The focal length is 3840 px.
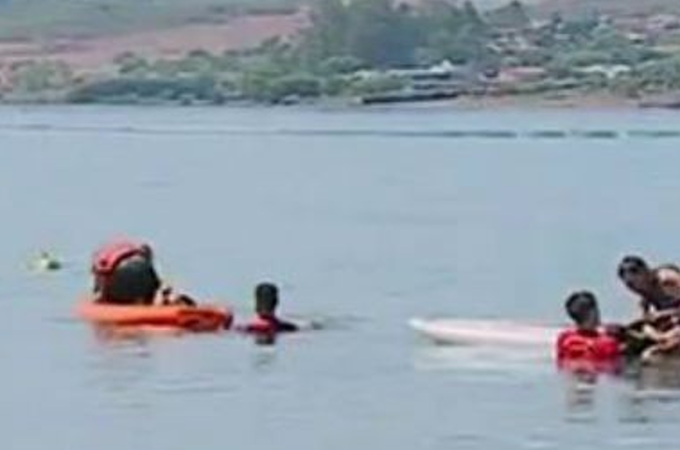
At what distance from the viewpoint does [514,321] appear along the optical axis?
44.6 meters

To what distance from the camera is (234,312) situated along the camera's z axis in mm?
43733

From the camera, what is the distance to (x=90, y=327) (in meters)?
41.3

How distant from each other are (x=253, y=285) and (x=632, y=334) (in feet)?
64.5

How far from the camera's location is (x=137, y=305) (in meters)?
39.2

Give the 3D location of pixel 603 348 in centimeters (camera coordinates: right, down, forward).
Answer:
(239, 112, 3486)

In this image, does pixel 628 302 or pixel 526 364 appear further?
pixel 628 302

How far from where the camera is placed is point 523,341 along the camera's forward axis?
38.0 metres

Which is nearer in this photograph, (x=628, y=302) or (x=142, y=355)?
(x=142, y=355)

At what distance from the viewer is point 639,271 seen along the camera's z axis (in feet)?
110

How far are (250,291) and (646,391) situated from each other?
19.6 meters

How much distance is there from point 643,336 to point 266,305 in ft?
21.2

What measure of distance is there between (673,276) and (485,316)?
12433 millimetres

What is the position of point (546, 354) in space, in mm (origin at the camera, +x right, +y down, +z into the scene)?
(1989, 1245, 37054)

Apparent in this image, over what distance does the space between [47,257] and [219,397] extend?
2587 cm

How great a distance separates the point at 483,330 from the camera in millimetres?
39120

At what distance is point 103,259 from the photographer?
1549 inches

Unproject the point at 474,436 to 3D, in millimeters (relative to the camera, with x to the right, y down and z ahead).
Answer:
(1077, 1695, 30781)

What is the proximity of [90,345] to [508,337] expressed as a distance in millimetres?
4436

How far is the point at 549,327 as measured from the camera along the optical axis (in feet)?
134
